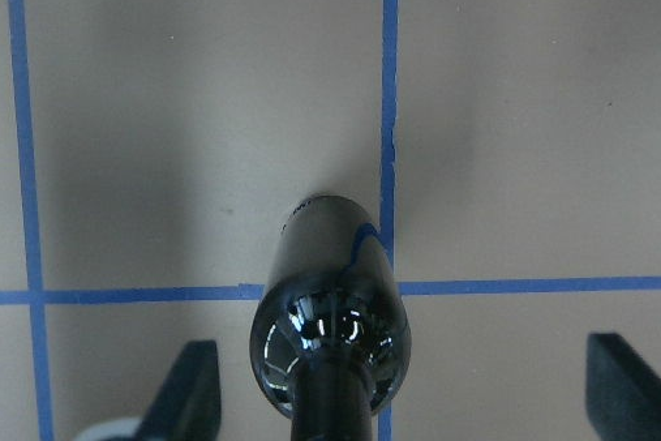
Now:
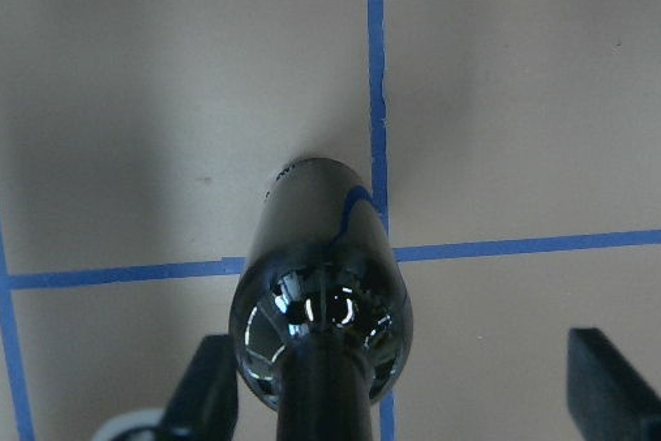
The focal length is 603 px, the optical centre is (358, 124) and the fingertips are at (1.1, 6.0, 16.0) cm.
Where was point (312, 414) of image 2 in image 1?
[322, 420]
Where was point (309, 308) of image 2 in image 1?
[321, 326]
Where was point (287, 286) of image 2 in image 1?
[302, 307]
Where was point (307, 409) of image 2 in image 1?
[317, 415]
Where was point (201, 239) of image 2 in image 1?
[221, 265]
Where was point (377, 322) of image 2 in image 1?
[379, 343]
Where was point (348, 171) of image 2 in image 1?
[359, 209]
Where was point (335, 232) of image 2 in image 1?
[346, 263]
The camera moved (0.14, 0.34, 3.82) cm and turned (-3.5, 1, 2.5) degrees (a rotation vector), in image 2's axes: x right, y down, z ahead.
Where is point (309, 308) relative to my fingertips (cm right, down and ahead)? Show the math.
In image 1: (321, 326)
Lens distortion: small
Without the rotation = (321, 326) rotated by (3.5, -1, -2.5) degrees = (319, 288)
Disparity in y = 288 - 308 = -20 px
Pixels from centre = 288 - 124 = 164 px
Depth = (focal length * move down - pixels from centre * move ahead) / disparity = (603 * 0.34 - 164 * 3.82) / (-20) = (205.02 - 626.48) / (-20) = -421.46 / (-20) = 21.1 cm
Right of the camera = (x - centre x) * depth / focal length = (309 - 358) * 21.1 / 603 = -1.7 cm
Down from the camera = (y - centre y) * depth / focal length = (308 - 124) * 21.1 / 603 = 6.4 cm
From the fingertips = (right, down, depth) - fingertips = (-1.7, 6.4, 21.1) - (1.1, 6.0, 16.0) = (-2.8, 0.4, 5.1) cm
Between the fingers? no
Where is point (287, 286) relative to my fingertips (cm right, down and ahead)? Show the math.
In image 1: (302, 307)
Lens distortion: small
Without the rotation = (302, 307) rotated by (3.5, -1, -2.5) degrees = (300, 270)
Disparity in y = 270 - 286 = -16 px
Pixels from centre = 270 - 124 = 146 px
Depth = (focal length * move down - pixels from centre * move ahead) / disparity = (603 * 0.34 - 146 * 3.82) / (-16) = (205.02 - 557.72) / (-16) = -352.7 / (-16) = 22.0 cm
Right of the camera = (x - centre x) * depth / focal length = (287 - 358) * 22.0 / 603 = -2.6 cm
Down from the camera = (y - centre y) * depth / focal length = (286 - 124) * 22.0 / 603 = 5.9 cm
From the fingertips = (right, down, depth) - fingertips = (-2.6, 5.9, 22.0) - (1.1, 6.0, 16.0) = (-3.7, -0.1, 6.0) cm
Between the fingers? no
